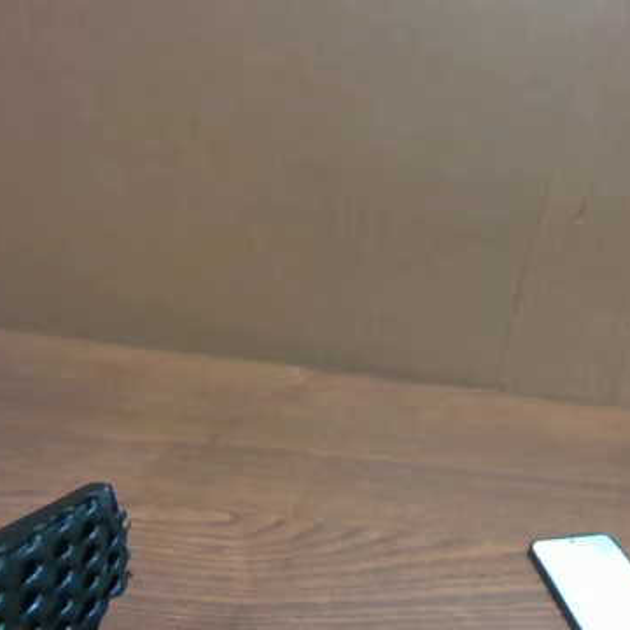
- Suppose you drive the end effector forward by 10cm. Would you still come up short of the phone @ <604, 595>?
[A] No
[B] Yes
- B
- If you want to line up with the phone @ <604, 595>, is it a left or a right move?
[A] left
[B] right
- B
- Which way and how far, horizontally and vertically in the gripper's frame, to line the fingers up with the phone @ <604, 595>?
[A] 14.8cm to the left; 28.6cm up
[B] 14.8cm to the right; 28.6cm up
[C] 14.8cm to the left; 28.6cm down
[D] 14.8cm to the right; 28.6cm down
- D
